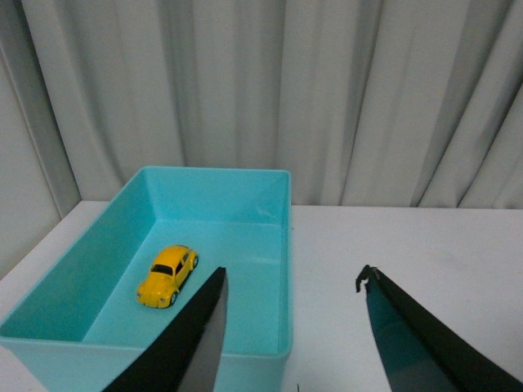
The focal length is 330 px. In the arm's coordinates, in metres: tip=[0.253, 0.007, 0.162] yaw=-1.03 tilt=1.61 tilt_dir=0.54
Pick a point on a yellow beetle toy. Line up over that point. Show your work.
Yellow beetle toy: pixel (167, 275)
Going straight down, the gripper lands: below the picture
Gap right in the picture ≈ -0.119 m
Gap up in the picture ≈ 0.233 m
Picture right, in the arm's axes = (cos(yaw), sin(yaw)) = (cos(-1.03), sin(-1.03)) = (0.515, -0.857)
Picture up, in the arm's axes = (-sin(yaw), cos(yaw)) = (0.857, 0.515)
Move = gap right × picture right + gap up × picture up = -0.119 × (0.515, -0.857) + 0.233 × (0.857, 0.515) = (0.138, 0.222) m
Target = tip + move = (0.253, 0.007) + (0.138, 0.222) = (0.391, 0.229) m
Distance to move = √(0.138² + 0.222²) = 0.261 m
Lined up already (within 0.02 m)? 0.261 ≥ 0.02, so no
